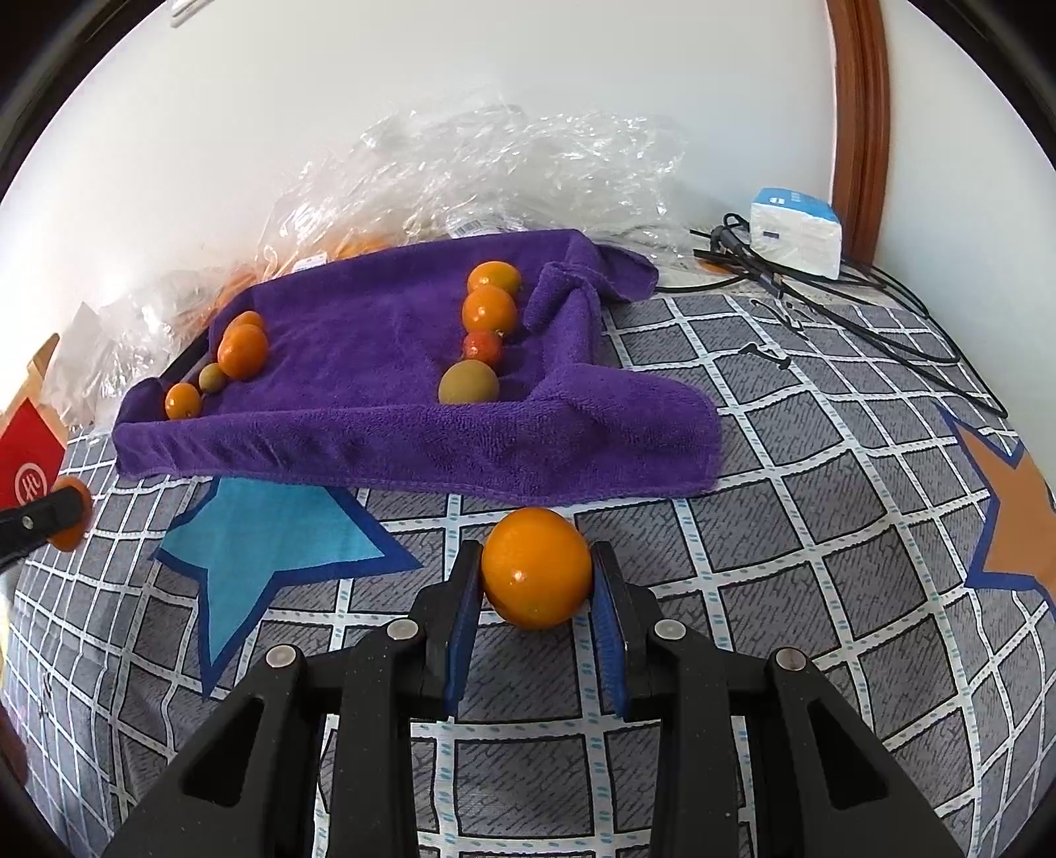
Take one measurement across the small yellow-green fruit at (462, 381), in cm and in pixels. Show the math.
True size ≈ 2.6 cm
Opposite edges: (440, 381), (498, 381)
Size in pixels = 498 − 440 = 58 px
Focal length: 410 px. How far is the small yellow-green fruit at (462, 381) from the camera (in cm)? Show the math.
Distance from the camera = focal length × true size / size in pixels = 410 × 2.6 / 58 = 18.4 cm
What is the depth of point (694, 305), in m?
0.233
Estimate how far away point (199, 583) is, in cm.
13.5
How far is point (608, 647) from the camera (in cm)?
8.2
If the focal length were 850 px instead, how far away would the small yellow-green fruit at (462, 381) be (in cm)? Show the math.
Distance from the camera = focal length × true size / size in pixels = 850 × 2.6 / 58 = 38.1 cm
